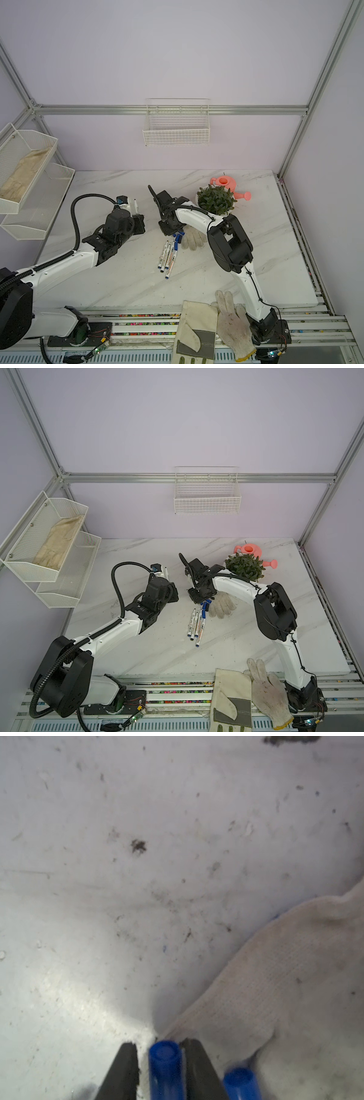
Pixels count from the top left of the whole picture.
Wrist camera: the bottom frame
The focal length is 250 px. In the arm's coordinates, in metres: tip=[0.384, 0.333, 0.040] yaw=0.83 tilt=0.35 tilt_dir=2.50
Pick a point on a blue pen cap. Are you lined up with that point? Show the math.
Blue pen cap: pixel (165, 1081)
Going straight down, the gripper lands at: (155, 1054)
Error right in the picture ≈ 0.004 m
Error up in the picture ≈ -0.009 m
Picture right, in the arm's axes = (cos(yaw), sin(yaw)) = (cos(0.83), sin(0.83)) = (0.675, 0.738)
Picture up, in the arm's axes = (-sin(yaw), cos(yaw)) = (-0.738, 0.675)
Move = error right · picture right + error up · picture up = 0.004 · (0.675, 0.738) + (-0.009) · (-0.738, 0.675) = (0.009, -0.003) m
Target = tip + move = (0.384, 0.333) + (0.009, -0.003) = (0.393, 0.330) m
Distance to move = √(0.009² + (-0.003)²) = 0.009 m
Lined up (within 0.02 m)? 0.009 < 0.02, so yes
